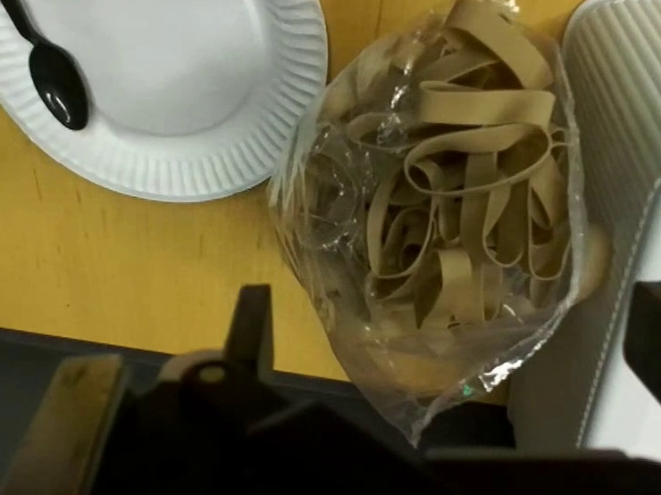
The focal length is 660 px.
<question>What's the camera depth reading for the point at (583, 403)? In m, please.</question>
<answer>Approximately 0.307 m.</answer>
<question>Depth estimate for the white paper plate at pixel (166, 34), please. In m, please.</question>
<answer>Approximately 0.386 m.</answer>
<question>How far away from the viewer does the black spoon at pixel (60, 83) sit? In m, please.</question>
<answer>Approximately 0.408 m.</answer>
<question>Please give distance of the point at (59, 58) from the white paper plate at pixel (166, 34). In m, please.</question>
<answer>Approximately 0.071 m.</answer>
